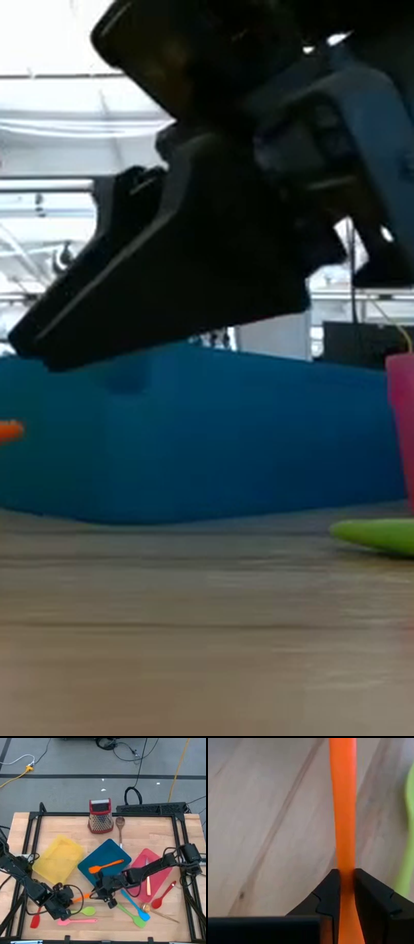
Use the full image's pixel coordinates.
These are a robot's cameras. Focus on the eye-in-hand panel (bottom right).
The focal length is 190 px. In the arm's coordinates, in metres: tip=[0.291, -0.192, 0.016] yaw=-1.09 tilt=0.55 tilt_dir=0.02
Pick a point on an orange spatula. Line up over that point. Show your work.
Orange spatula: pixel (342, 812)
Spot straight below the gripper: (335, 874)
Gap right in the picture ~ -0.007 m, ignoring height (the point only appears right of the landing spot because of the viewpoint)
Gap up in the picture ~ 0.032 m
Picture right, in the arm's axes = (cos(yaw), sin(yaw)) = (cos(-1.09), sin(-1.09)) = (0.462, -0.887)
Picture up, in the arm's axes = (-sin(yaw), cos(yaw)) = (0.887, 0.462)
Move = gap right * picture right + gap up * picture up = -0.007 * (0.462, -0.887) + 0.032 * (0.887, 0.462) = (0.025, 0.021) m
Target = tip + move = (0.291, -0.192) + (0.025, 0.021) = (0.316, -0.171) m
Length of the move = sqrt(0.025**2 + 0.021**2) = 0.033 m
Already lined up (within 0.02 m)? 0.033 >= 0.02, so no
